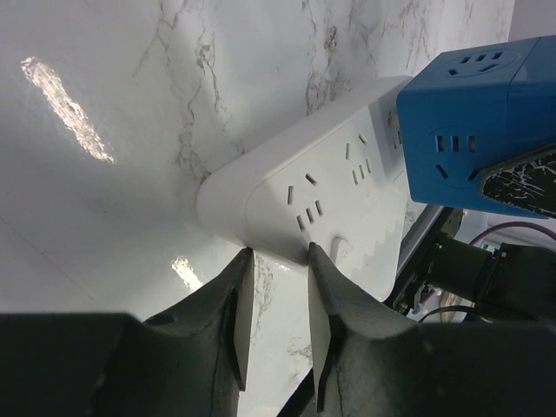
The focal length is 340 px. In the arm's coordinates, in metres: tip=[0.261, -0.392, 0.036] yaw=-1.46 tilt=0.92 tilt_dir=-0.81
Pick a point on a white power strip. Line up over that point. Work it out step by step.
White power strip: pixel (325, 182)
Where the gripper would land: (279, 252)
Offset right in the image ≈ 0.024 m
Offset up in the image ≈ 0.027 m
Image right, in the arm's axes = (cos(yaw), sin(yaw)) = (cos(-1.46), sin(-1.46)) = (0.111, -0.994)
Image up, in the arm's axes = (-sin(yaw), cos(yaw)) = (0.994, 0.111)
Move = offset right * image right + offset up * image up = 0.024 * (0.111, -0.994) + 0.027 * (0.994, 0.111) = (0.030, -0.021) m
Goal = tip + move = (0.261, -0.392) + (0.030, -0.021) = (0.291, -0.413) m
Distance to move = sqrt(0.030^2 + (-0.021)^2) = 0.037 m
Lined up before the move (within 0.02 m)? 0.037 >= 0.02, so no
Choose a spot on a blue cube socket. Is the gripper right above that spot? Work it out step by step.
Blue cube socket: pixel (478, 109)
Where the gripper would land: (279, 252)
Offset right in the image ≈ 0.053 m
Offset up in the image ≈ 0.060 m
Image right, in the arm's axes = (cos(yaw), sin(yaw)) = (cos(-1.46), sin(-1.46)) = (0.111, -0.994)
Image up, in the arm's axes = (-sin(yaw), cos(yaw)) = (0.994, 0.111)
Move = offset right * image right + offset up * image up = 0.053 * (0.111, -0.994) + 0.060 * (0.994, 0.111) = (0.066, -0.046) m
Goal = tip + move = (0.261, -0.392) + (0.066, -0.046) = (0.327, -0.438) m
Distance to move = sqrt(0.066^2 + (-0.046)^2) = 0.080 m
Lined up (within 0.02 m)? 0.080 >= 0.02, so no
